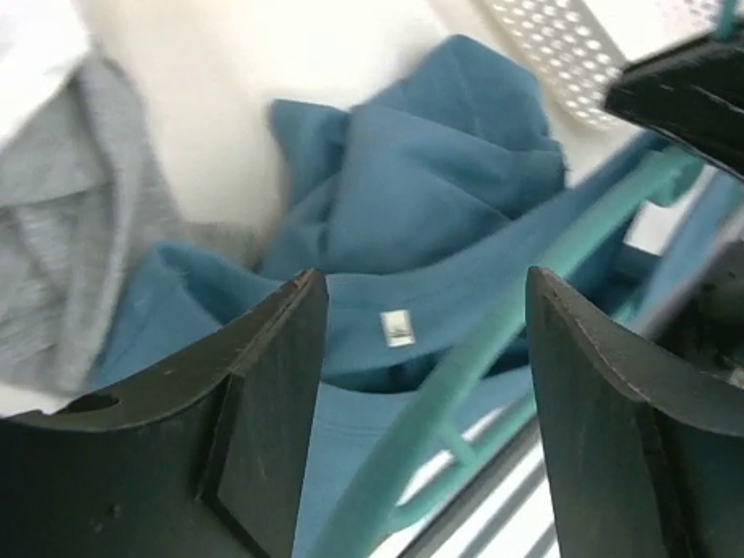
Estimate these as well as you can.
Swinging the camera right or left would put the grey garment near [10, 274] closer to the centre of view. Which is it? left
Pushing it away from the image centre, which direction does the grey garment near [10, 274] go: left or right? left
